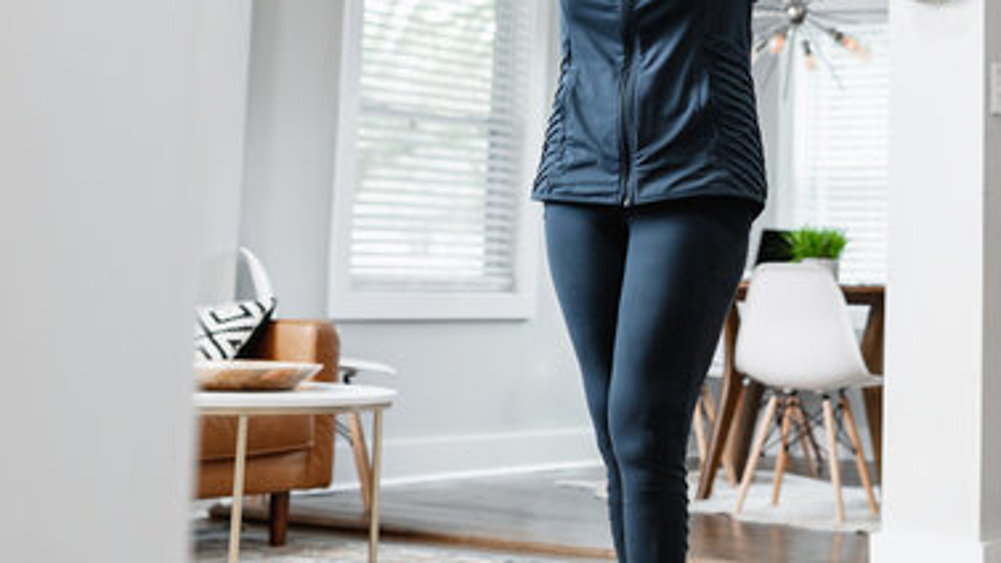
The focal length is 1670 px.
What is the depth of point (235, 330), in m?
4.55
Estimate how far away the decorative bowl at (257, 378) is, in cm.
306.1
